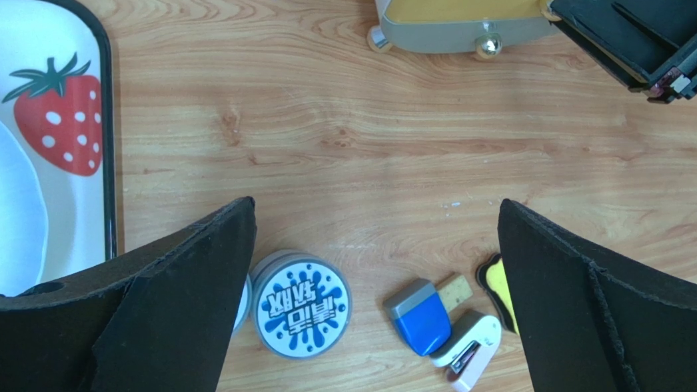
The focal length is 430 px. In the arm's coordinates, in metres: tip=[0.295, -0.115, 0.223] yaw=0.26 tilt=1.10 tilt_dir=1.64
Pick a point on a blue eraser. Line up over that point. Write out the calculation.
Blue eraser: at (415, 309)
Where the gripper would land: (282, 227)
Error right in the image ≈ 0.109 m
Error up in the image ≈ -0.065 m
Image right, in the arm's axes = (cos(yaw), sin(yaw)) = (cos(0.26), sin(0.26)) = (0.966, 0.257)
Image up, in the arm's axes = (-sin(yaw), cos(yaw)) = (-0.257, 0.966)
Move = error right × image right + error up × image up = 0.109 × (0.966, 0.257) + (-0.065) × (-0.257, 0.966) = (0.122, -0.035) m
Goal = tip + move = (0.295, -0.115) + (0.122, -0.035) = (0.417, -0.150) m
Distance to move = √(0.122² + (-0.035)²) = 0.127 m
Already lined up (within 0.02 m)? 0.127 ≥ 0.02, so no
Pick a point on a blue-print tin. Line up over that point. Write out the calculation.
Blue-print tin: at (302, 296)
Where the gripper would land: (282, 227)
Error right in the image ≈ 0.005 m
Error up in the image ≈ -0.046 m
Image right, in the arm's axes = (cos(yaw), sin(yaw)) = (cos(0.26), sin(0.26)) = (0.966, 0.257)
Image up, in the arm's axes = (-sin(yaw), cos(yaw)) = (-0.257, 0.966)
Move = error right × image right + error up × image up = 0.005 × (0.966, 0.257) + (-0.046) × (-0.257, 0.966) = (0.017, -0.043) m
Goal = tip + move = (0.295, -0.115) + (0.017, -0.043) = (0.312, -0.158) m
Distance to move = √(0.017² + (-0.043)²) = 0.046 m
Already lined up (within 0.02 m)? 0.046 ≥ 0.02, so no
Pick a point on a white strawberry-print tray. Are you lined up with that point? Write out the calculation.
White strawberry-print tray: at (27, 43)
Where the gripper would land: (282, 227)
Error right in the image ≈ -0.182 m
Error up in the image ≈ 0.120 m
Image right, in the arm's axes = (cos(yaw), sin(yaw)) = (cos(0.26), sin(0.26)) = (0.966, 0.257)
Image up, in the arm's axes = (-sin(yaw), cos(yaw)) = (-0.257, 0.966)
Move = error right × image right + error up × image up = -0.182 × (0.966, 0.257) + 0.120 × (-0.257, 0.966) = (-0.207, 0.069) m
Goal = tip + move = (0.295, -0.115) + (-0.207, 0.069) = (0.088, -0.046) m
Distance to move = √((-0.207)² + 0.069²) = 0.218 m
Lined up (within 0.02 m)? 0.218 ≥ 0.02, so no
